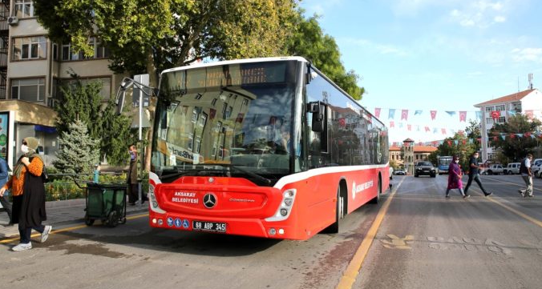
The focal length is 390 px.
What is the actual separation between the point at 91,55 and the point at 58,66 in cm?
1501

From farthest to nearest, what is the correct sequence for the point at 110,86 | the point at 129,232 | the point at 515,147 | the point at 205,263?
1. the point at 515,147
2. the point at 110,86
3. the point at 129,232
4. the point at 205,263

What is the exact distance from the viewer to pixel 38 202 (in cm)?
634

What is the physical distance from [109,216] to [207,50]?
16599 millimetres

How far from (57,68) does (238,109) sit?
29188mm

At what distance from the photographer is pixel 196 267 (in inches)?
211

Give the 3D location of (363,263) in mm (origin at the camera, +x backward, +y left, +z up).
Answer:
(-5571, -1304, -1682)

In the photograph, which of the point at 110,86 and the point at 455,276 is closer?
the point at 455,276

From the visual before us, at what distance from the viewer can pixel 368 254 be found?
6130 millimetres

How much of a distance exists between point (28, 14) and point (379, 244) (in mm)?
33020

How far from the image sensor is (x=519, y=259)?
580 centimetres

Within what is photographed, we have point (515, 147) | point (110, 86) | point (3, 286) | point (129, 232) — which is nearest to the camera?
point (3, 286)

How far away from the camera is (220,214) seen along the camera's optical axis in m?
5.74

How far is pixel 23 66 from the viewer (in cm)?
2996

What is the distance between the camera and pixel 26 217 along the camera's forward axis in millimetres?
6201

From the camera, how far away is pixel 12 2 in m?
30.1

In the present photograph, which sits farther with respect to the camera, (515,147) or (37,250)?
(515,147)

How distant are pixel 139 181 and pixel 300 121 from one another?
25.8 ft

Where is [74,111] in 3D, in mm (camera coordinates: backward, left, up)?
(-19862, 9911, 1658)

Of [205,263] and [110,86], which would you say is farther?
[110,86]

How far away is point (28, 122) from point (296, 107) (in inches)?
1015

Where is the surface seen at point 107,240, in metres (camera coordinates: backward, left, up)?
(-7.14, 2.94, -1.73)

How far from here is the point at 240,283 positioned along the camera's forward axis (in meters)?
4.65
